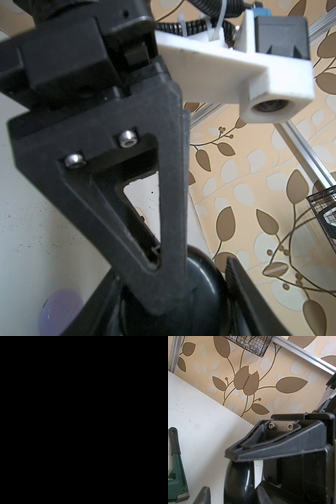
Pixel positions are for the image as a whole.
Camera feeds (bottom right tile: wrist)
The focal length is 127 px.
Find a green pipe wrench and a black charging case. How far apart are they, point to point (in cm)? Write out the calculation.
Green pipe wrench: pixel (174, 479), depth ≈ 30.2 cm
Black charging case: pixel (238, 495), depth ≈ 8.1 cm
Offset in the image plane ≈ 16.7 cm
Depth offset = 30.2 - 8.1 = 22.1 cm
Total distance = √(offset in the image plane² + depth offset²) = √(16.7² + 22.1²) = 27.7 cm
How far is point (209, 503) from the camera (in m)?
0.085
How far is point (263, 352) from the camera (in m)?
0.620
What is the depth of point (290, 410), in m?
0.715
